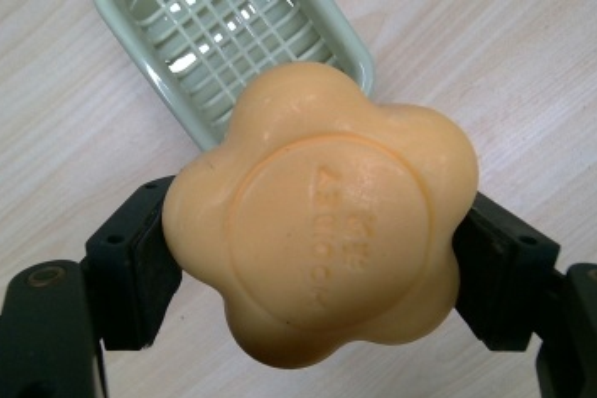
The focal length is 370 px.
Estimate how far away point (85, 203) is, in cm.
20.0
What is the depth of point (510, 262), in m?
0.07
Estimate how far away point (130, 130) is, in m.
0.20
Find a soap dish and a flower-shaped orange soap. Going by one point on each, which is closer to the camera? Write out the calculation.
Soap dish: at (201, 44), depth: about 18.3 cm
Flower-shaped orange soap: at (316, 209), depth: about 6.8 cm
Depths: 6.8 < 18.3
Closer: flower-shaped orange soap
